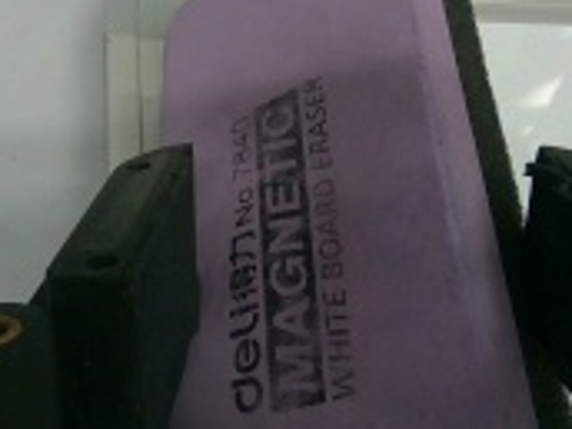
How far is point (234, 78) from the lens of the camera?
0.388ft

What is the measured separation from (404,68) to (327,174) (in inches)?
0.69

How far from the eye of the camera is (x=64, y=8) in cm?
16.8

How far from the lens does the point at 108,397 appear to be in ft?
0.254

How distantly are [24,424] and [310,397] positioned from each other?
0.121 feet

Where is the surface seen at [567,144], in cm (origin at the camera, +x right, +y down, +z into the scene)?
(6.5, -1.6, 16.5)

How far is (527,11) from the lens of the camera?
0.593ft

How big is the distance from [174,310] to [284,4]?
2.26 inches

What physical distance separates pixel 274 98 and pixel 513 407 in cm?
5.6

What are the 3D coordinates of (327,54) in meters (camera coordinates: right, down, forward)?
(0.006, -0.024, 0.105)

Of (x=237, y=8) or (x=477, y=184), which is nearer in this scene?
(x=477, y=184)

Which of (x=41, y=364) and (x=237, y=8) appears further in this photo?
(x=237, y=8)

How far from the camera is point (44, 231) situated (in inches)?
5.62

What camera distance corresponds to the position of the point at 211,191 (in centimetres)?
10.9

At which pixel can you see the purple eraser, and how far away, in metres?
(357,264), 0.089 metres

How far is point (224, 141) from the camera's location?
11.2cm

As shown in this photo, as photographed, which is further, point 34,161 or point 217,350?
point 34,161

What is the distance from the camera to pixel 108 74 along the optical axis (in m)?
0.150
